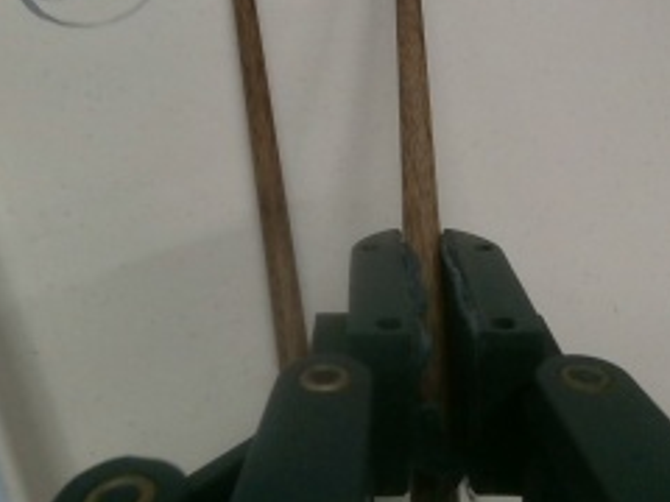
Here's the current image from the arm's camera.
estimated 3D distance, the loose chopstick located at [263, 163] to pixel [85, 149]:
4 cm
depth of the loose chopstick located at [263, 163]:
14 cm
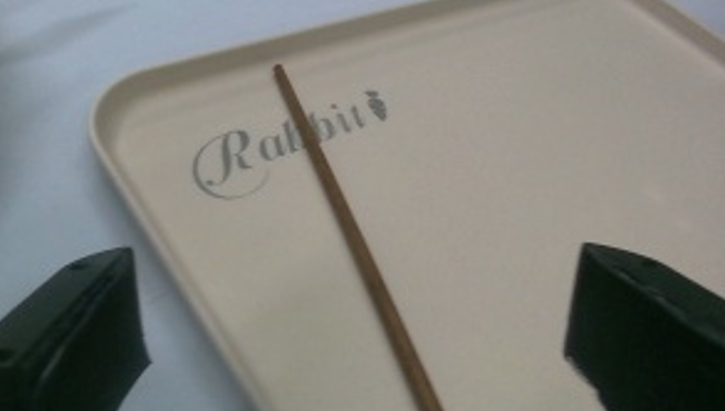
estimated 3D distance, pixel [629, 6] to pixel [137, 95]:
34 cm
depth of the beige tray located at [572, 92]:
31 cm
